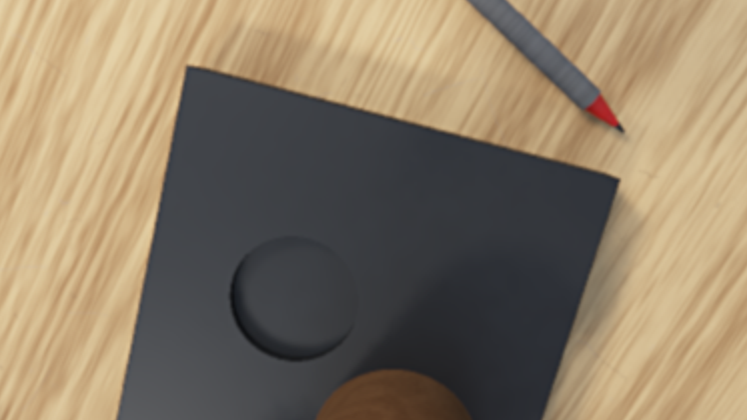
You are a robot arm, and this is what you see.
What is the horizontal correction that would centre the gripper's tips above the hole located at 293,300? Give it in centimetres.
about 4.3 cm
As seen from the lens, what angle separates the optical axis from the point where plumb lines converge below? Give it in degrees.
about 9 degrees
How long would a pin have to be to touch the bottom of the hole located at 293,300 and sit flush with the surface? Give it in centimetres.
about 0.5 cm
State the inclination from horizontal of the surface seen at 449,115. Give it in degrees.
about 0 degrees
